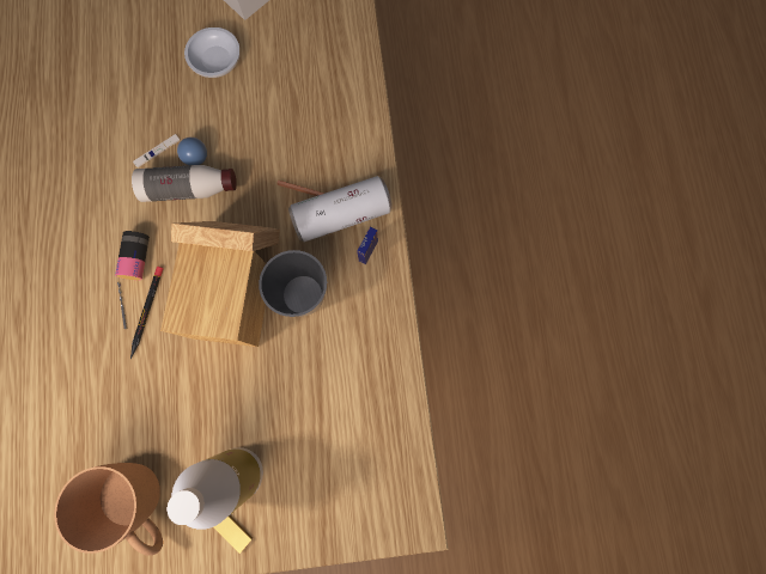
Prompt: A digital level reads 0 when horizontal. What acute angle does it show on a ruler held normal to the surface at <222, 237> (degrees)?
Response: 70°

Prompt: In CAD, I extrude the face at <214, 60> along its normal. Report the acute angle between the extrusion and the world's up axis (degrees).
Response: 0°

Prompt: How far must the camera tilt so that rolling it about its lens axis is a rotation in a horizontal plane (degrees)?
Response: 11°

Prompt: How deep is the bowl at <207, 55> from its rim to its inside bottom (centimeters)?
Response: 1.7 centimetres

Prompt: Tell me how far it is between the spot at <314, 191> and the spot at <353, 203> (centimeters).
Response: 8.2 centimetres

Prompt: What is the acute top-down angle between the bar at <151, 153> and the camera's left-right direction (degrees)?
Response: 37°

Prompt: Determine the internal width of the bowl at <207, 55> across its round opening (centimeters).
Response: 7.2 centimetres

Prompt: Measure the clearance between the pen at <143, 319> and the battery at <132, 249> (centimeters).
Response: 1.2 centimetres

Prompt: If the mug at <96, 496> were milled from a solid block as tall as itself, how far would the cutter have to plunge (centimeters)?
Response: 7.4 centimetres

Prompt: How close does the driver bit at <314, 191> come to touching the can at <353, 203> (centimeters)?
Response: 1.3 centimetres

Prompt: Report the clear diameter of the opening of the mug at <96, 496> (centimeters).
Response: 8.6 centimetres

